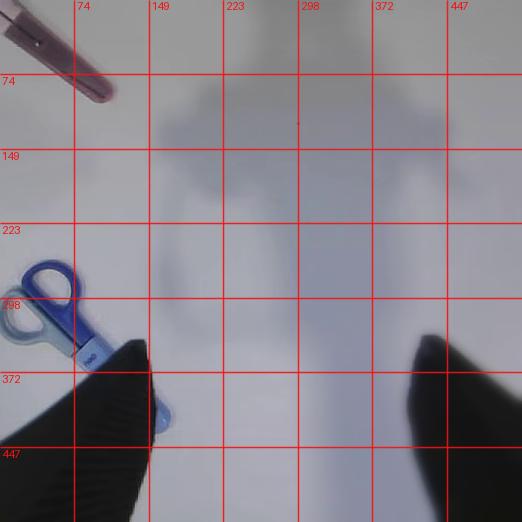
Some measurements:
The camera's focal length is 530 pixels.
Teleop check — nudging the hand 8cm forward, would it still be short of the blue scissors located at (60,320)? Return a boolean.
true
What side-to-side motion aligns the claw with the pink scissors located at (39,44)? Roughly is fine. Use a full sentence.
The left-right offset of the pink scissors located at (39,44) with respect to the end effector is 14cm left.
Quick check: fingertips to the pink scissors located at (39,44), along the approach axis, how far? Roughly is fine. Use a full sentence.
Measured along the approach axis, the fingertips are short of the pink scissors located at (39,44) by 24cm.
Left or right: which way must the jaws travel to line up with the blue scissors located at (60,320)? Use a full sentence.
To bring the tool in line with the blue scissors located at (60,320), nudge it left.
